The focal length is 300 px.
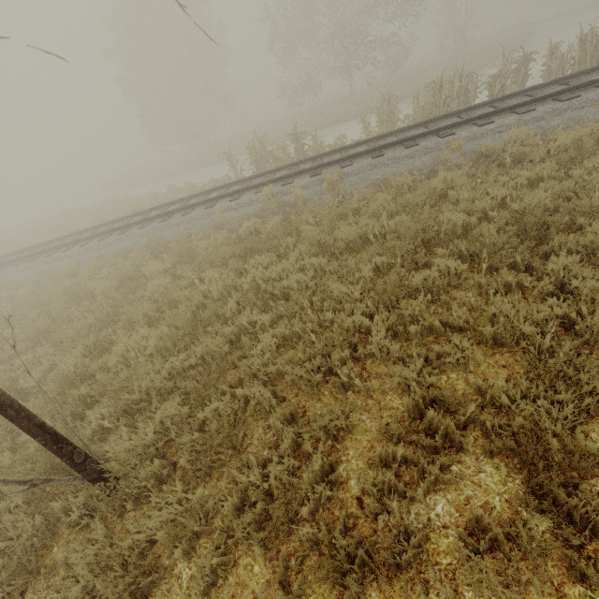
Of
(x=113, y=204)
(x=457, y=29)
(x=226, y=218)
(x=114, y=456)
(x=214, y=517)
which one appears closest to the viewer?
(x=214, y=517)

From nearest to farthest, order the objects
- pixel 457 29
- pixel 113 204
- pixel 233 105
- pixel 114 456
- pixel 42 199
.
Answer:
pixel 114 456 → pixel 113 204 → pixel 457 29 → pixel 233 105 → pixel 42 199

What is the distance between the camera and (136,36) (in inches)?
1037

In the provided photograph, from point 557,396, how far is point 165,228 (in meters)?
11.4

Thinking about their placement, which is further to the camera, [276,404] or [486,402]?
[276,404]

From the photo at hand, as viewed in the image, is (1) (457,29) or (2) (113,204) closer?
(2) (113,204)

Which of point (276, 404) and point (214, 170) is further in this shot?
point (214, 170)

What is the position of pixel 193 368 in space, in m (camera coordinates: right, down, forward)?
(-1.72, 1.11, 4.84)

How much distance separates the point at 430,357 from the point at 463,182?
5.03 metres

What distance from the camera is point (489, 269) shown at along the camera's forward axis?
4.78 meters

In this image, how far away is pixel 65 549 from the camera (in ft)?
10.4

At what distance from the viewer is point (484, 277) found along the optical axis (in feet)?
14.0

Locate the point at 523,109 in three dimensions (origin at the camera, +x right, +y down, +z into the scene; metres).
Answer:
(6.20, -5.27, 8.28)

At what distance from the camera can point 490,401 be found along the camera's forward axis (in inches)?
122

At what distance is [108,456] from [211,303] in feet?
9.44

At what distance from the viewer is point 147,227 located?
1131 cm

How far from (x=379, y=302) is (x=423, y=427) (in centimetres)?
204

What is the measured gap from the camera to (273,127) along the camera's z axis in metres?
30.5

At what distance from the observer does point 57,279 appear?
998cm

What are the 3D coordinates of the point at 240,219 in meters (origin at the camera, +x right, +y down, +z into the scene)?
(-1.82, -2.45, 9.18)

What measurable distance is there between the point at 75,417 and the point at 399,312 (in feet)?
17.5

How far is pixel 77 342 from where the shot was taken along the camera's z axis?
6051 mm

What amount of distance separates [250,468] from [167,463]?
1049 mm
